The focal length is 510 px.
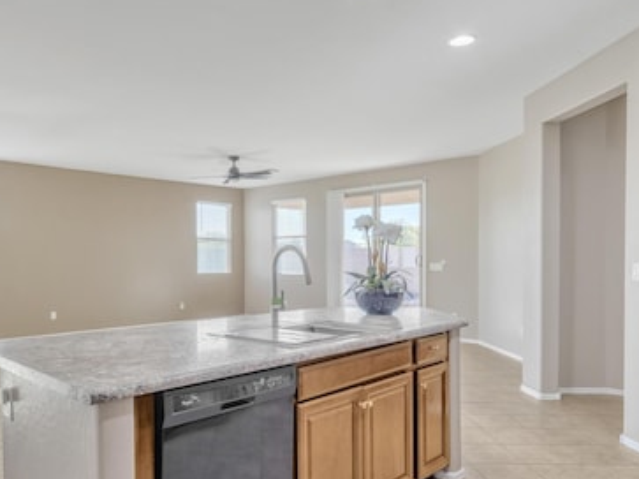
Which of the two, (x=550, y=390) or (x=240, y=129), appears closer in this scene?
(x=550, y=390)

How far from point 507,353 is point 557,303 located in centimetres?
234

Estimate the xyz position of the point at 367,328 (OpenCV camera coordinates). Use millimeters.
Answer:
(229, 456, 2631)

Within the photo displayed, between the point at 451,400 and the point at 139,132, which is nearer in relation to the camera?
the point at 451,400

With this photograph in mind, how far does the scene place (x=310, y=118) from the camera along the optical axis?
546 cm

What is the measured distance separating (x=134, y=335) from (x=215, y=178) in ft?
20.9

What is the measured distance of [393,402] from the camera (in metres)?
2.44

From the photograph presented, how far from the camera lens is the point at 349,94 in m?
4.69

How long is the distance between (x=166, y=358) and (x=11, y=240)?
6586 millimetres

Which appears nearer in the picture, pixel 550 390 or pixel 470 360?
pixel 550 390

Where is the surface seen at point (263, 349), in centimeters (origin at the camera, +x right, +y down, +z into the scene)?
(-22, 43, 194)

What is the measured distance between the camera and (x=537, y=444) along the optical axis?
3.52 metres

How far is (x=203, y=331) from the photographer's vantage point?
235 cm

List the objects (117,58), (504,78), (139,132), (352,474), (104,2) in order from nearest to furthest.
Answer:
(352,474) < (104,2) < (117,58) < (504,78) < (139,132)

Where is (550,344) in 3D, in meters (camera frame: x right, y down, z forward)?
(1.93, 0.91, 4.62)

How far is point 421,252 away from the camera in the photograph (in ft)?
26.6

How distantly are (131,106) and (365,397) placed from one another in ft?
12.2

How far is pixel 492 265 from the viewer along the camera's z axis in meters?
7.29

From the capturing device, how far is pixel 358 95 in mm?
4739

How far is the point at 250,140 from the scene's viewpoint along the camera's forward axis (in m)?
6.24

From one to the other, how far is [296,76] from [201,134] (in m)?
2.10

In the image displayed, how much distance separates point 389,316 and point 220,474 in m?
1.61

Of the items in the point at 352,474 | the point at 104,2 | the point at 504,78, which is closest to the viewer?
the point at 352,474
